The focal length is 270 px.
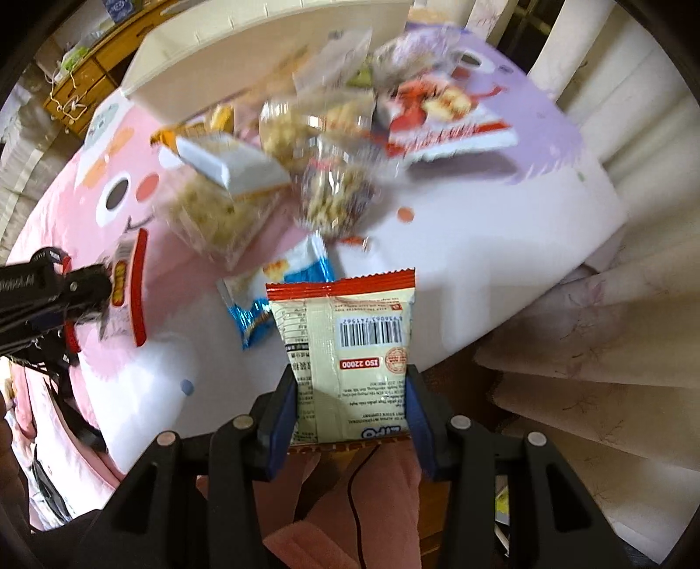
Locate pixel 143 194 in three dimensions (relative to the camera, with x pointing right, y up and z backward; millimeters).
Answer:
(-219, 113, -202)

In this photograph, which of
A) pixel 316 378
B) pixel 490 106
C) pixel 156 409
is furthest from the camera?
pixel 490 106

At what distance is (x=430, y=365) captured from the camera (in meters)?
0.179

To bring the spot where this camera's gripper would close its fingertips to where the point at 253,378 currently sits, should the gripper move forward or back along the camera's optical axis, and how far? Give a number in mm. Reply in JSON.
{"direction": "forward", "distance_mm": 50}

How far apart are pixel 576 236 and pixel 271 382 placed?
0.304 m

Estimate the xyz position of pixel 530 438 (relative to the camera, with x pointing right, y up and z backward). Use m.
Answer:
(0.059, -0.045, -0.064)

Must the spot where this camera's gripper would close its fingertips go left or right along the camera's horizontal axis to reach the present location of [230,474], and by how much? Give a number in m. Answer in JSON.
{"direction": "left", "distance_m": 0.033}

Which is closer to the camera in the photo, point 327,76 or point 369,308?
point 369,308

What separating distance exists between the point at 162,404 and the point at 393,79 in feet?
1.149

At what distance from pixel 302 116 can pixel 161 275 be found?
17.2cm

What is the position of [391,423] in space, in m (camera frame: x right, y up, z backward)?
(0.017, -0.051, -0.104)

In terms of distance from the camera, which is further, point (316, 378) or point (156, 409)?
point (156, 409)

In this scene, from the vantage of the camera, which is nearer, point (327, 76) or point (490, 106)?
point (327, 76)

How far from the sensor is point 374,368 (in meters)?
0.106

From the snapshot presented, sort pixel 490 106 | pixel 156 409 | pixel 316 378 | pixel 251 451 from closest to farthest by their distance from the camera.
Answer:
1. pixel 251 451
2. pixel 316 378
3. pixel 156 409
4. pixel 490 106

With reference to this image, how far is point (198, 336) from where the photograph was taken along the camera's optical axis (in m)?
0.184

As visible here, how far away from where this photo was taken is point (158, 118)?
0.519 ft

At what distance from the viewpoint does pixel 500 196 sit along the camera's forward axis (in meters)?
0.193

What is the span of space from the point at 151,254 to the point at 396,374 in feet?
0.757

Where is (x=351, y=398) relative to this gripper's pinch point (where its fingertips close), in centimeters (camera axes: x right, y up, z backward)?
(-0.1, -0.3, 2.4)

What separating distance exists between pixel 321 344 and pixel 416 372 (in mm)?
42

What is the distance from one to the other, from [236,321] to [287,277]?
49 mm

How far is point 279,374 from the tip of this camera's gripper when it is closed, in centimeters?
7.4

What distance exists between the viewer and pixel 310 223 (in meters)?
0.174

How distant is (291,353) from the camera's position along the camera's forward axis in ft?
0.354

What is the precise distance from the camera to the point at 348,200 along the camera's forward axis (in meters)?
0.152

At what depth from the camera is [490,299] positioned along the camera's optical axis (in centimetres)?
18.3
